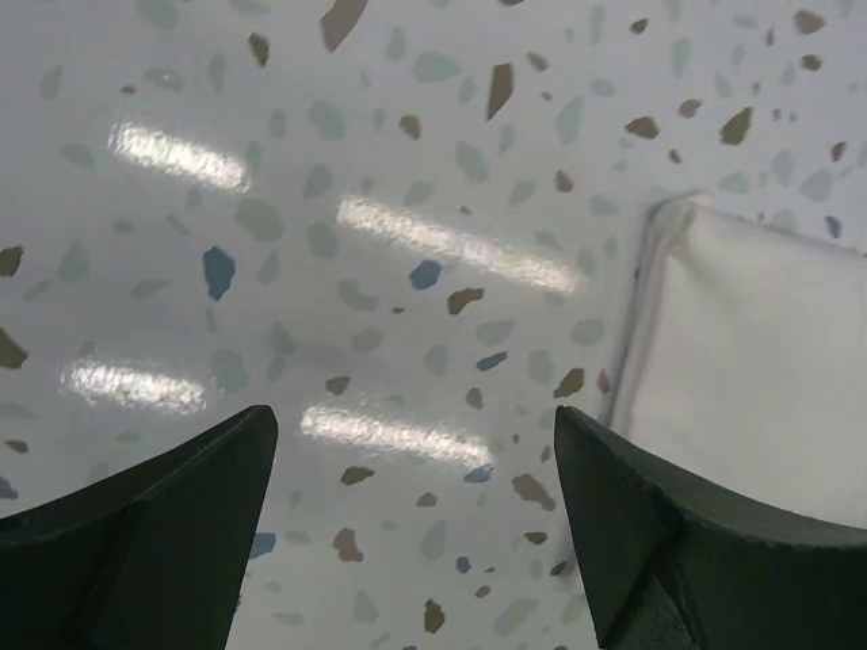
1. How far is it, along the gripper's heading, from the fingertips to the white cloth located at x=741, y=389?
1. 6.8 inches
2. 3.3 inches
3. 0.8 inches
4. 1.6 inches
2.
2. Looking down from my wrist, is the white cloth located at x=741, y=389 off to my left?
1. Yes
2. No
2.
